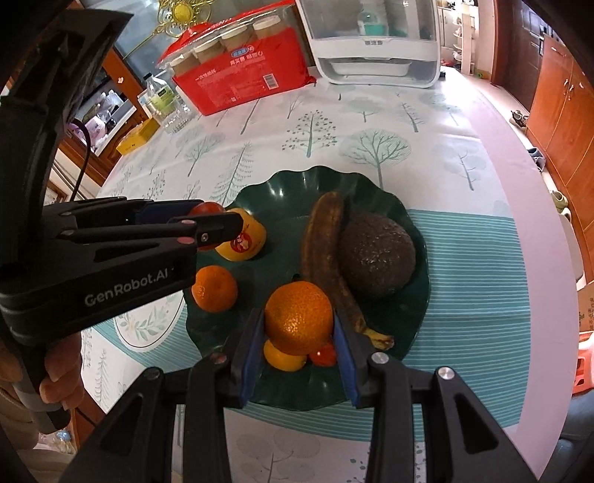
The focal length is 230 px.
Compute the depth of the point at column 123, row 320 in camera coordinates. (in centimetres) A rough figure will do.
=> 27 centimetres
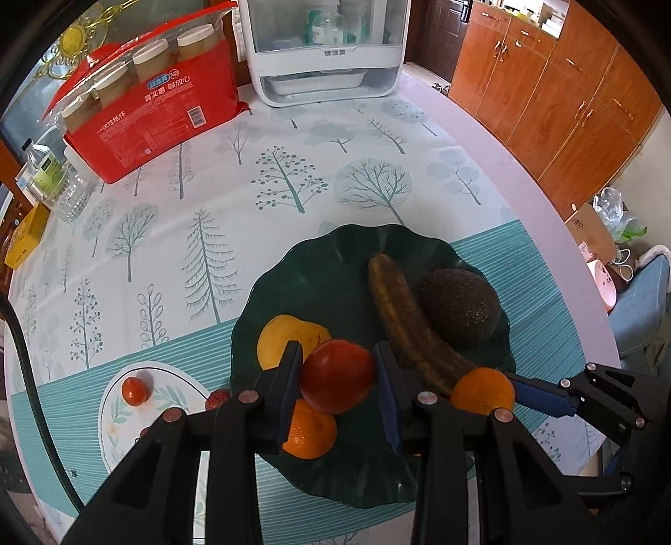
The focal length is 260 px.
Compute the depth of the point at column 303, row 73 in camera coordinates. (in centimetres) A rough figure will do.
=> 30 centimetres
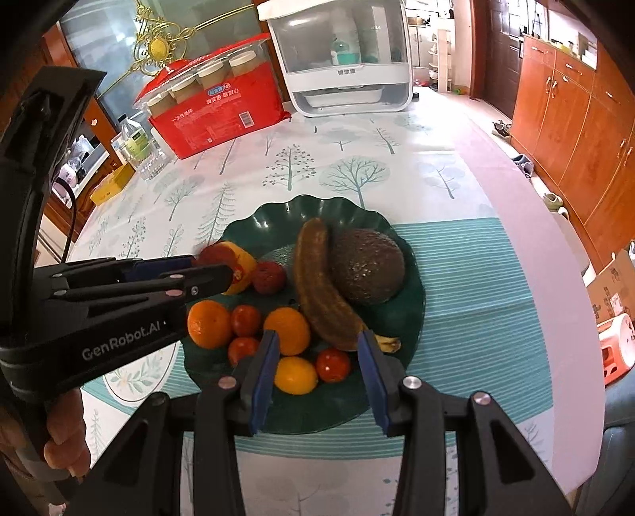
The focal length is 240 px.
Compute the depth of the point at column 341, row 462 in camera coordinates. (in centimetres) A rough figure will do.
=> 16 centimetres
